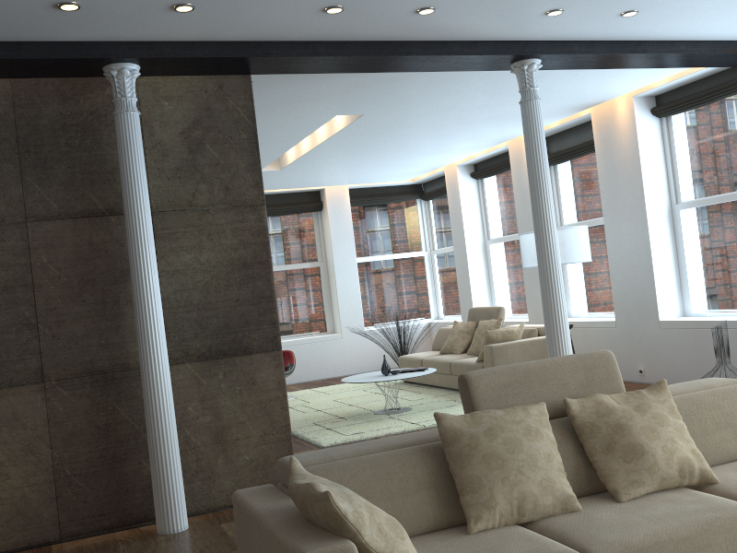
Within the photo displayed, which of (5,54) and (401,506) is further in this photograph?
(5,54)

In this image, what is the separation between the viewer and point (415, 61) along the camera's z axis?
5745 millimetres

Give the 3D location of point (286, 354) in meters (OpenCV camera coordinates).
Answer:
(-1.12, 1.06, 11.10)

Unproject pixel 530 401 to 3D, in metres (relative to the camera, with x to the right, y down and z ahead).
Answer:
(0.70, 0.54, 3.55)

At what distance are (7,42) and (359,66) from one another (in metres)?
2.28

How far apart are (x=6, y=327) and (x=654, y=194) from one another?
252 inches

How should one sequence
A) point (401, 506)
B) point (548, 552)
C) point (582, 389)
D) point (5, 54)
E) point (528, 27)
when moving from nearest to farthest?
point (548, 552)
point (401, 506)
point (582, 389)
point (5, 54)
point (528, 27)

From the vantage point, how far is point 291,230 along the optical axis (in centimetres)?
1311

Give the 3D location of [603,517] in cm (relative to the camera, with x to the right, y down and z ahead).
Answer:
(89, 91, 310)

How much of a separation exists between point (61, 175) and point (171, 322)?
3.81 feet

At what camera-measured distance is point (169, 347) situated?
17.4 feet

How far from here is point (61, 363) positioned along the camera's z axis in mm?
5061

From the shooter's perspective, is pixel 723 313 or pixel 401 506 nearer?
pixel 401 506

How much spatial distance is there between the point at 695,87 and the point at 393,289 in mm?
6563

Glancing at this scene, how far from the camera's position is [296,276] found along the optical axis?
42.8 ft

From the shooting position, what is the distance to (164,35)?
16.0 ft

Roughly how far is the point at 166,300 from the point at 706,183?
560 centimetres

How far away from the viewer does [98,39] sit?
480 centimetres

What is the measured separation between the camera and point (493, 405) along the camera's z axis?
3.49 meters

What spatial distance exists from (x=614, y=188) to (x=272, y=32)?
507cm

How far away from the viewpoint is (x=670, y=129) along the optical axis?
8.56 m

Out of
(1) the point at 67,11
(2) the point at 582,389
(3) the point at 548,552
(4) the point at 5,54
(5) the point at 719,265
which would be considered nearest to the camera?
(3) the point at 548,552

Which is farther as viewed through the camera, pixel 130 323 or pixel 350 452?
pixel 130 323
